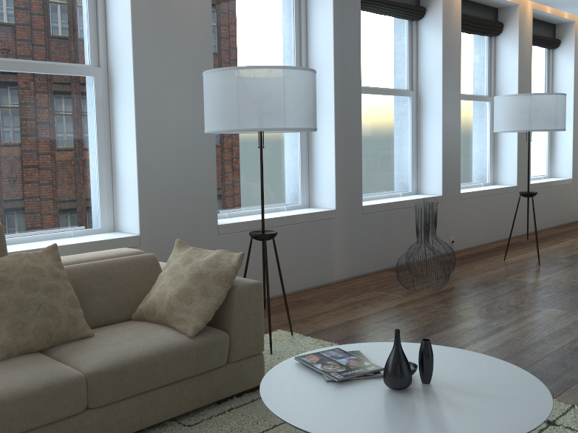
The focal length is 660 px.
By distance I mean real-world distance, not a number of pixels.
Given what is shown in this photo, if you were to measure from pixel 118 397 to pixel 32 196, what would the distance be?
2017mm

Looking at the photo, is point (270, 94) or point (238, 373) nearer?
point (238, 373)

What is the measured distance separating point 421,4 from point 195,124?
3685 millimetres

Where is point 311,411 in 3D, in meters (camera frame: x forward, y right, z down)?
(2.17, 0.07, 0.64)

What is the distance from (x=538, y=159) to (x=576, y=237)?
1.72 metres

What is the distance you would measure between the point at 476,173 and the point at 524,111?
2.13 metres

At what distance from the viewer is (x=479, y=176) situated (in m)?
8.56

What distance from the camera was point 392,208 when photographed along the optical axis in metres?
6.64

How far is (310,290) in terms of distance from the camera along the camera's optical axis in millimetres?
5749

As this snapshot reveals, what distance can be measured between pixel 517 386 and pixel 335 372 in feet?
2.13

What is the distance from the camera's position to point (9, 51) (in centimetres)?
417

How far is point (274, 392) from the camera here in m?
2.34

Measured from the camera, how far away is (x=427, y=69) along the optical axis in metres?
7.29

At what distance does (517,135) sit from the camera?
28.1 feet

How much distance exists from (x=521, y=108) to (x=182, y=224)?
3647 mm

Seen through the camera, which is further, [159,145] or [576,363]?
[159,145]

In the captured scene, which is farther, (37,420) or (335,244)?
(335,244)

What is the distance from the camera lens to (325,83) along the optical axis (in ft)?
19.5

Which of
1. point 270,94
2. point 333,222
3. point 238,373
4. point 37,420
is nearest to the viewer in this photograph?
point 37,420

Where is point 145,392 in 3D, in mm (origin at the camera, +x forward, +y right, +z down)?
(2893, -632, 774)

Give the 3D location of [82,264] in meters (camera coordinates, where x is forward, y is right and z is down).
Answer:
(3.36, -1.06, 0.25)

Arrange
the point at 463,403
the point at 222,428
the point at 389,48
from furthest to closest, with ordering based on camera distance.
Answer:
the point at 389,48 → the point at 222,428 → the point at 463,403

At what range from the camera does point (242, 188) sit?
562 cm
